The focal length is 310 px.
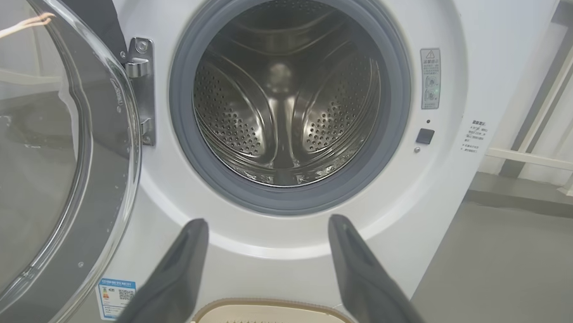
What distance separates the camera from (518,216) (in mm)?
1410

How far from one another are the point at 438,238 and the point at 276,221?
283 millimetres

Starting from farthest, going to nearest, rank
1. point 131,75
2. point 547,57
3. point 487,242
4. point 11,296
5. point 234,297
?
1. point 547,57
2. point 487,242
3. point 234,297
4. point 131,75
5. point 11,296

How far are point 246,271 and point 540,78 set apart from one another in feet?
5.30

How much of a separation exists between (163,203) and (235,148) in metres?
0.14

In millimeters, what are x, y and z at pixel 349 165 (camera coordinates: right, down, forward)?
(101, 8, 506)

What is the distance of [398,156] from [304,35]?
227 mm

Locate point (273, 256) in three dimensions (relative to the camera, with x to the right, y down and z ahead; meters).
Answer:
(-0.022, 0.166, 0.529)

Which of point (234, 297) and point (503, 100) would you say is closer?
point (503, 100)

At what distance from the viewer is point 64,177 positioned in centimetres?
29.9

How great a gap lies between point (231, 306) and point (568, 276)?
3.890 ft

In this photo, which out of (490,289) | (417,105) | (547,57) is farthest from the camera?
(547,57)

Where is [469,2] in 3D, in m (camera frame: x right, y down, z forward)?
(0.221, -0.191, 0.394)

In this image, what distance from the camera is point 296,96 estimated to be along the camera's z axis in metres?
0.47

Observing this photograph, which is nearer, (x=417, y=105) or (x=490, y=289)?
(x=417, y=105)

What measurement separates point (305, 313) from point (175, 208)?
0.30m

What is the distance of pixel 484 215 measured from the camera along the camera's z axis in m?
1.36

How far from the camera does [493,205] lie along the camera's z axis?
4.794ft

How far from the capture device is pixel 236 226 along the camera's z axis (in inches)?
20.43

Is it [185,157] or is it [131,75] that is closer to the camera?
[131,75]

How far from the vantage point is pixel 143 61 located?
1.325 feet

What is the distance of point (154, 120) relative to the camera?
44.0cm

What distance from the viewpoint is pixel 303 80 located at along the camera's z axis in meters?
0.46
